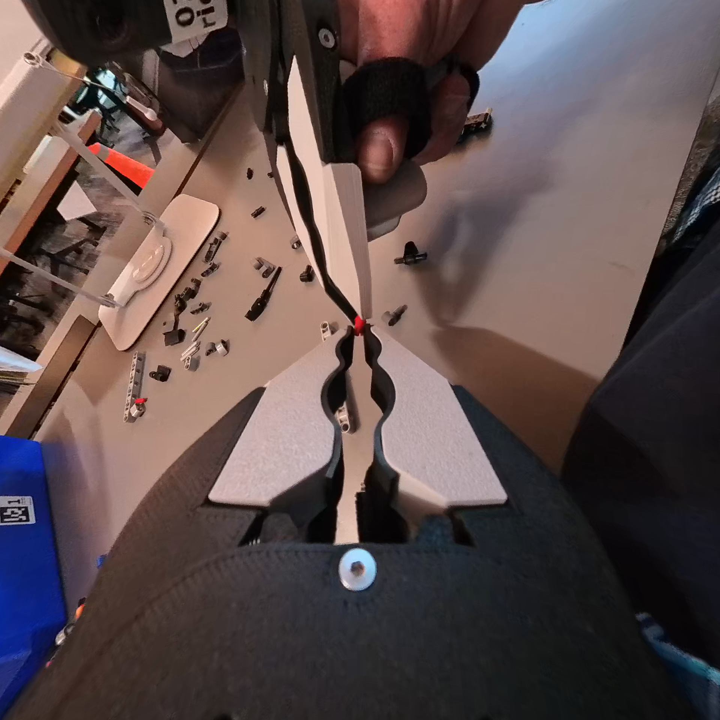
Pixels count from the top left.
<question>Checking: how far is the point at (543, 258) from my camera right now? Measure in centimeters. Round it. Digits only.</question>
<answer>18</answer>
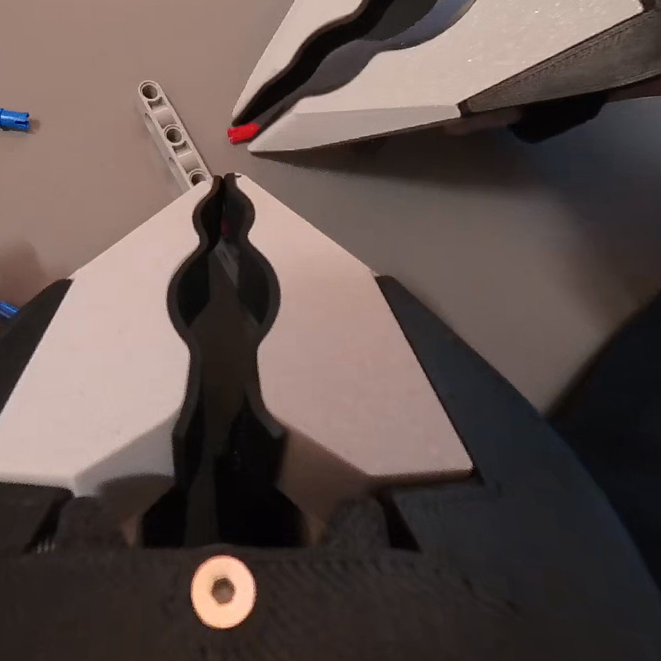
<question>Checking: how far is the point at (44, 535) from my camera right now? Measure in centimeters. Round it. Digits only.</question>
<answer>6</answer>
